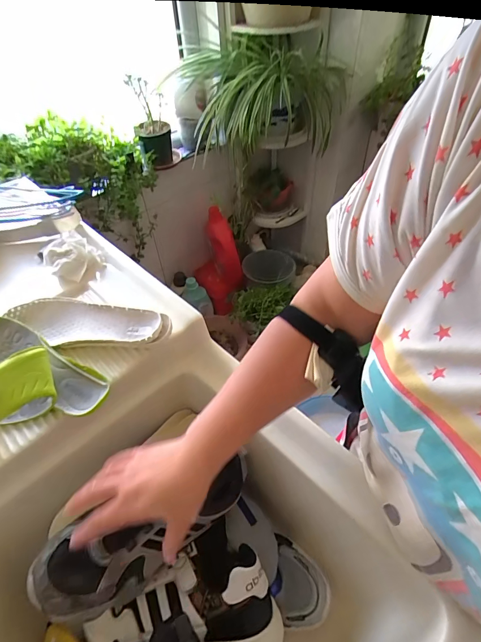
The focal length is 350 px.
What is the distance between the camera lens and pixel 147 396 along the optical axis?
49.8cm

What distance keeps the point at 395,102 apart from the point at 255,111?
0.691 meters

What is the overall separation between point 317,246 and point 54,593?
188.7 cm

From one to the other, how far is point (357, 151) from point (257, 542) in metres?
1.565

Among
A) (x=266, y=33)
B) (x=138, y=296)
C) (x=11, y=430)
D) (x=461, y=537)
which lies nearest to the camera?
(x=461, y=537)

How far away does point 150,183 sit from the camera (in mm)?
1327

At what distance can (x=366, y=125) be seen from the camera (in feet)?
4.769

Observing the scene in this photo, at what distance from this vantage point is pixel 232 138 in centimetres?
126.6

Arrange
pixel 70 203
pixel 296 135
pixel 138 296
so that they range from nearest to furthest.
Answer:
1. pixel 138 296
2. pixel 70 203
3. pixel 296 135

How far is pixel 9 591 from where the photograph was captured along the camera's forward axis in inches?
17.91

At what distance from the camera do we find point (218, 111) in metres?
1.236

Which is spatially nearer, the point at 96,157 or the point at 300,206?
the point at 96,157

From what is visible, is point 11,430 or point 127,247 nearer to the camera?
point 11,430

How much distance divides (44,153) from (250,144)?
69.4cm

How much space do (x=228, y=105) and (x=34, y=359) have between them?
1190mm

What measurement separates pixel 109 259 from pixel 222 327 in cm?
113.2

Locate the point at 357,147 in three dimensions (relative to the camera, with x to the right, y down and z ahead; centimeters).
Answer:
(51.0, -75.4, 150.6)

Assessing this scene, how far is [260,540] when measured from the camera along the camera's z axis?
0.475m

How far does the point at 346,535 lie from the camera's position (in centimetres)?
52.5

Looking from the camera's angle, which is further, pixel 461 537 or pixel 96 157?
pixel 96 157

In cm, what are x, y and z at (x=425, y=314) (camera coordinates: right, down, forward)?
(12.4, -0.4, 23.2)

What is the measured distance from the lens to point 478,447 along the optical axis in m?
0.206

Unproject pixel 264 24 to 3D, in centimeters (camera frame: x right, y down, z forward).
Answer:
(8.8, -108.3, 126.7)
